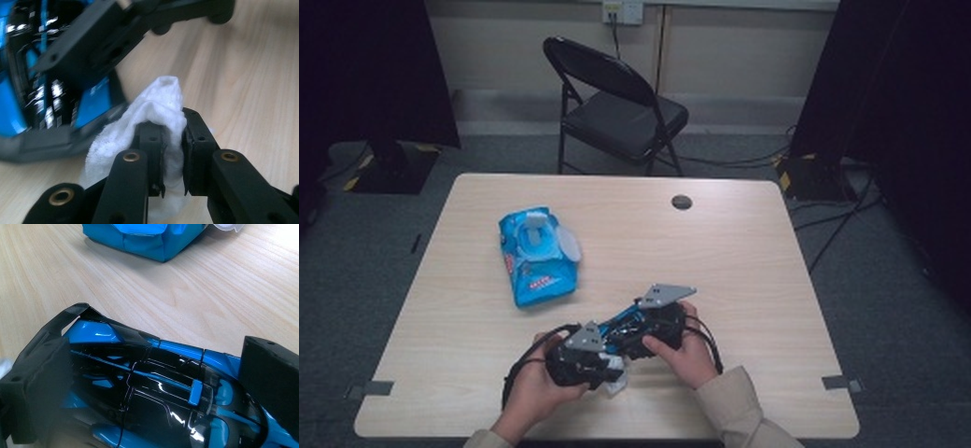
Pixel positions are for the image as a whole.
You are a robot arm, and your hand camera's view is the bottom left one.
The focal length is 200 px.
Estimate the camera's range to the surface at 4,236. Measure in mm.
259 mm
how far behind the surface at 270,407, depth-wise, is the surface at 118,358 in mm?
25 mm
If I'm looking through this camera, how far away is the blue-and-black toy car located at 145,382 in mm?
89 mm
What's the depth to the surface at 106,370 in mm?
97 mm
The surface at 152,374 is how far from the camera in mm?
91 mm
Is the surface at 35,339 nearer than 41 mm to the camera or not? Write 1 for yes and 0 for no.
0
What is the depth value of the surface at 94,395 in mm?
92 mm
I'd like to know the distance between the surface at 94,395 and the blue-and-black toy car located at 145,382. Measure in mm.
25 mm
